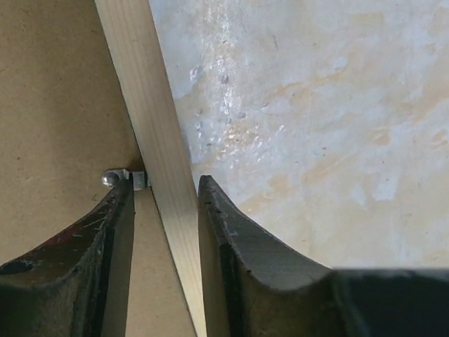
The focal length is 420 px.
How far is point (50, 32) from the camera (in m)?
0.128
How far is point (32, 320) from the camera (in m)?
0.047
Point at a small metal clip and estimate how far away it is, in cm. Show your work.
Position in the image: (112, 172)
Edges: (103, 176), (150, 182)
Size in pixels = sqrt((150 - 103)^2 + (182 - 176)^2) = 47 px
Real size ≈ 1.8 cm
Distance from the camera = focal length * real size / size in pixels = 420 * 1.8 / 47 = 16.1 cm
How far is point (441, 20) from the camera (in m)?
0.154
